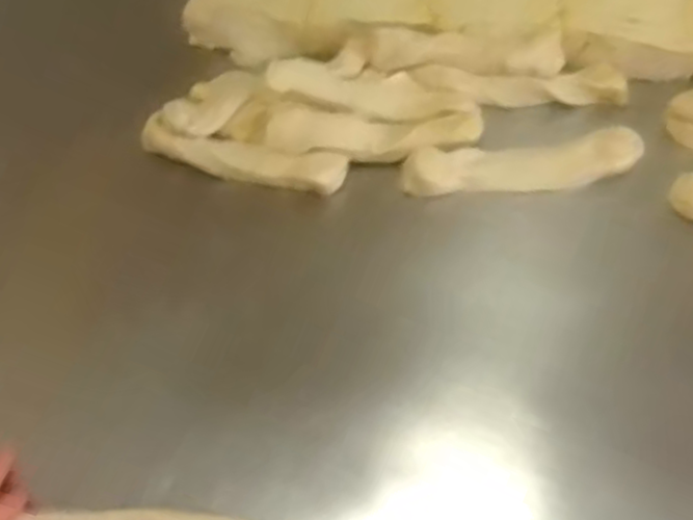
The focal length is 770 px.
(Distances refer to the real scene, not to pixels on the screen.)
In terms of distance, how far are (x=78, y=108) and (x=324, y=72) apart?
26.83 inches

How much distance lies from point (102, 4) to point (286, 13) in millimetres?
621

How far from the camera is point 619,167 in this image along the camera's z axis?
1.775ft

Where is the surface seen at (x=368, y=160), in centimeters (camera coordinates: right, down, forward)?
(1.6, -7.3, 57.1)

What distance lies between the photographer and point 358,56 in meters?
0.616

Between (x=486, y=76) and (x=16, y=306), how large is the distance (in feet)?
2.828

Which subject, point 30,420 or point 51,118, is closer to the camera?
point 51,118

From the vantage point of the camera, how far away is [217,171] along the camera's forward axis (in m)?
0.580

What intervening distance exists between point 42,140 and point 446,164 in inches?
29.10

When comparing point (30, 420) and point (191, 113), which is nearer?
point (191, 113)

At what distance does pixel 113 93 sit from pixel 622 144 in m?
0.883

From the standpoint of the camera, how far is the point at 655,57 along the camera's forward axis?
59.1cm

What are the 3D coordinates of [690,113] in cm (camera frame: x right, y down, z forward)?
(25.3, -10.7, 55.2)

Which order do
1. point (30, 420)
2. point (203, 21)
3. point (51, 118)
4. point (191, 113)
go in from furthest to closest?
point (30, 420), point (51, 118), point (203, 21), point (191, 113)

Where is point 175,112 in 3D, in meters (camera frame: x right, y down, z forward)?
(-0.127, -0.109, 0.582)

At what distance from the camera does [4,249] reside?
1.098 m

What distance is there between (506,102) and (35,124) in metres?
0.751

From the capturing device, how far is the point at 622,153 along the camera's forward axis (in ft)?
1.775

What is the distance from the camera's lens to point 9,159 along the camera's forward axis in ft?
3.432

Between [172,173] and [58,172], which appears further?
[58,172]

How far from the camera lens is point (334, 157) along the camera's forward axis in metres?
0.568

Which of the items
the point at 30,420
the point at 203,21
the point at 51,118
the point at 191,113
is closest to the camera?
the point at 191,113

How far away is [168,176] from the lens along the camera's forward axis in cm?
60.3
